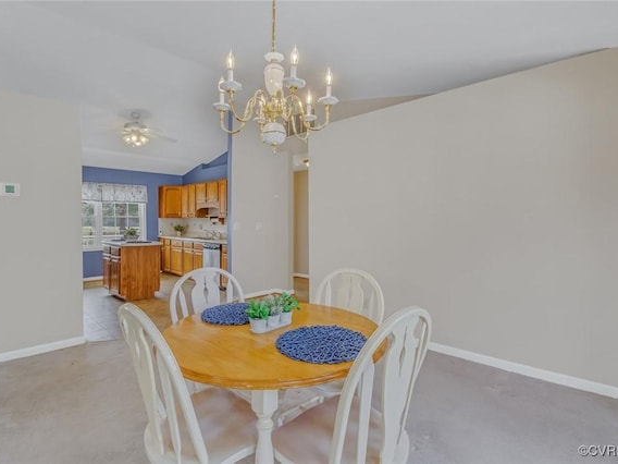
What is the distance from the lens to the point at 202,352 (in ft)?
4.41

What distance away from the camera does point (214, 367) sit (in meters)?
1.21

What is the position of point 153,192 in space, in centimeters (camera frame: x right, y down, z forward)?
(-366, -93, 758)

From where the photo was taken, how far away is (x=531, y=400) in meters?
2.37

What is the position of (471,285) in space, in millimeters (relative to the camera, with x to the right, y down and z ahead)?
(1489, 495, 3062)

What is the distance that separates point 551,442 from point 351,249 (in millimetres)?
2352

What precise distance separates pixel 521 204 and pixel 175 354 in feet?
9.32

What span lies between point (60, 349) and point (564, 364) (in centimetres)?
442

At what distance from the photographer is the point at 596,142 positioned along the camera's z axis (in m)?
2.50

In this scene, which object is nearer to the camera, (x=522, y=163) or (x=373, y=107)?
(x=522, y=163)

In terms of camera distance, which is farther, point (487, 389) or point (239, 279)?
point (239, 279)

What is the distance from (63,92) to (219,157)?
326cm

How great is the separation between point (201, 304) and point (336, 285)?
6.94 ft

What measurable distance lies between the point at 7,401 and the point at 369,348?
269cm

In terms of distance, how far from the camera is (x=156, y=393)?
1.13m

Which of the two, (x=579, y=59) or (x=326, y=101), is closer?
(x=326, y=101)

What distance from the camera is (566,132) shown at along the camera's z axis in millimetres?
2600

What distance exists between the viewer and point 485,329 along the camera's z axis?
2.99 meters

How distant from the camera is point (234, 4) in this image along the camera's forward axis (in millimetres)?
2361

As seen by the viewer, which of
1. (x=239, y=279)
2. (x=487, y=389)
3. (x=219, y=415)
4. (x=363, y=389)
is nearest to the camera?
(x=363, y=389)

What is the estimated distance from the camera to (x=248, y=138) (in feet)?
16.6

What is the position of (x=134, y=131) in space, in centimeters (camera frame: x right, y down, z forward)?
(-250, -144, 459)

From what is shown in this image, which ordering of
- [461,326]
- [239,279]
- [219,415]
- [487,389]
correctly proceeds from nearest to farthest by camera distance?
[219,415], [487,389], [461,326], [239,279]
